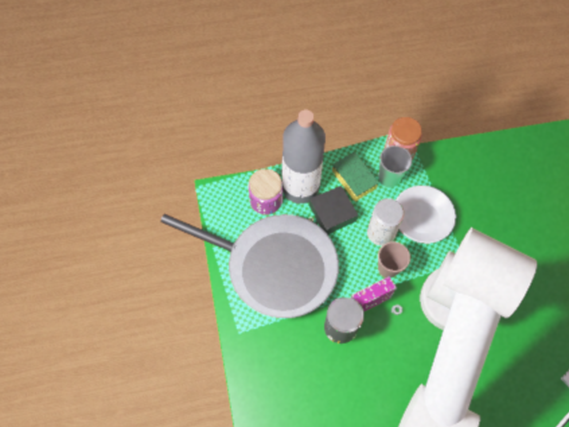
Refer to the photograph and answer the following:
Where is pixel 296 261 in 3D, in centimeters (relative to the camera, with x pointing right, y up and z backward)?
(2.8, -10.9, -148.3)

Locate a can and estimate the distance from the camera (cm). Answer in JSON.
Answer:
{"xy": [343, 319], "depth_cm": 132.2}

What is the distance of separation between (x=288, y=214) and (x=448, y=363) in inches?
20.27

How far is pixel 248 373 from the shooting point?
138.6cm

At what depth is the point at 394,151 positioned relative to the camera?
4.988 feet

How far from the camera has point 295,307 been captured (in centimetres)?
144.0

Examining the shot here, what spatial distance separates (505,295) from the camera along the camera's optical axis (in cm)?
104.8

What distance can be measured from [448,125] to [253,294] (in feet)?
4.558

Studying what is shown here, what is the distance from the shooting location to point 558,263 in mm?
1493

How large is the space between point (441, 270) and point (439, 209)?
255 mm

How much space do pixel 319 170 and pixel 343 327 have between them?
1.136 feet

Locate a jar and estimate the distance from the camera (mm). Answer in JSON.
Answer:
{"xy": [265, 191], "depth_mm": 1453}

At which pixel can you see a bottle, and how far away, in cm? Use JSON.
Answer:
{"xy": [303, 158], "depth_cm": 134.3}

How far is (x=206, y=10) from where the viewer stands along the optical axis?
2.741 meters

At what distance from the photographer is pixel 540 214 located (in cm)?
154.3

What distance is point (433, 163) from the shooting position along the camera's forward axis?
159.6 cm

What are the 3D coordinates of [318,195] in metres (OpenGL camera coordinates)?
(0.078, 0.040, -1.511)

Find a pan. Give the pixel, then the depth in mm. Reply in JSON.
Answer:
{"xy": [276, 263], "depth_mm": 1481}

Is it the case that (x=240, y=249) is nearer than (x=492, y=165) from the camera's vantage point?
Yes
